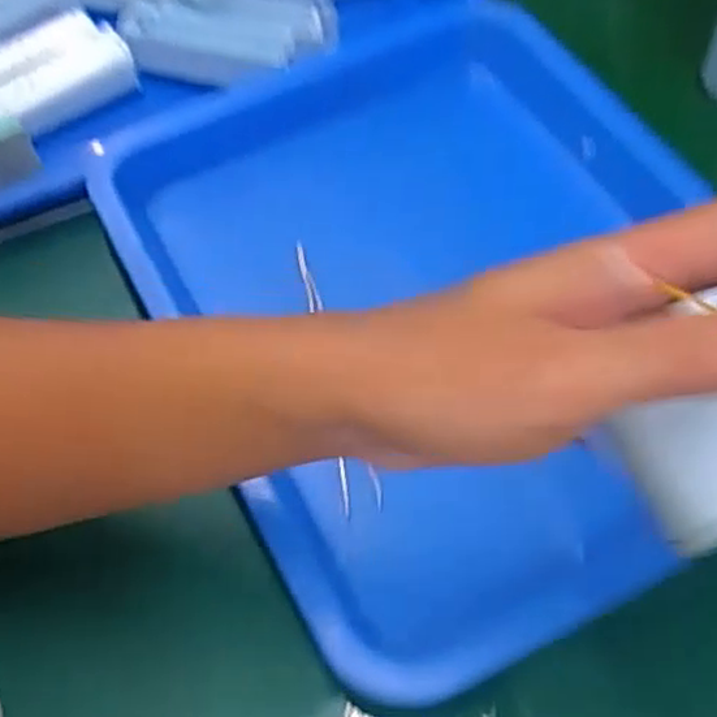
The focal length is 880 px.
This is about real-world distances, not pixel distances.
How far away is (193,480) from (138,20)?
335 millimetres

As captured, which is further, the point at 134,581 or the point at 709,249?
the point at 134,581

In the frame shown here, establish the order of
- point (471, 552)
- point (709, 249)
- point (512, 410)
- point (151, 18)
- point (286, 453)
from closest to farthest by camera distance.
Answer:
point (512, 410) < point (709, 249) < point (286, 453) < point (471, 552) < point (151, 18)

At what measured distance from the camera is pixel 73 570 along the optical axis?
384mm

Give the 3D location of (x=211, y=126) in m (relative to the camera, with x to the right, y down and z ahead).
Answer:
(-0.080, -0.124, 0.482)

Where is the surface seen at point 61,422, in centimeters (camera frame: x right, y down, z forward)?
(-9.9, 2.2, 29.0)

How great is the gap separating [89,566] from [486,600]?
0.177 m

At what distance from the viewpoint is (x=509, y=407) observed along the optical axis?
213mm

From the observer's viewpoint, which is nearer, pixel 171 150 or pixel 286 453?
pixel 286 453

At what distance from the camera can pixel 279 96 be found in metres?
0.490

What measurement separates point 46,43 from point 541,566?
0.405m

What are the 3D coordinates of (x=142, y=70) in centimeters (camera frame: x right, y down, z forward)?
(-13.0, -17.2, 53.8)

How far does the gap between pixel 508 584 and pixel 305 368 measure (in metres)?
0.148

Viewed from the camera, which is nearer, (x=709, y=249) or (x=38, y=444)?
(x=709, y=249)

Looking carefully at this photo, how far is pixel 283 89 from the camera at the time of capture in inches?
19.28

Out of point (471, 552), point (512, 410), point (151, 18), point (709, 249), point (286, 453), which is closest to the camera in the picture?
point (512, 410)

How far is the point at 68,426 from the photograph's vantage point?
0.289 meters

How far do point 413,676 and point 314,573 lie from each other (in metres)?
0.062

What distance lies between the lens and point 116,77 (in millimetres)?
520

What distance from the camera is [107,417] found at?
28.6 centimetres

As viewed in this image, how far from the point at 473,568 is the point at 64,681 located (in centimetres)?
17.5

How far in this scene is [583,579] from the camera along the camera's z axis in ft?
1.092

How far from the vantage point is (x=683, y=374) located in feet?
0.670
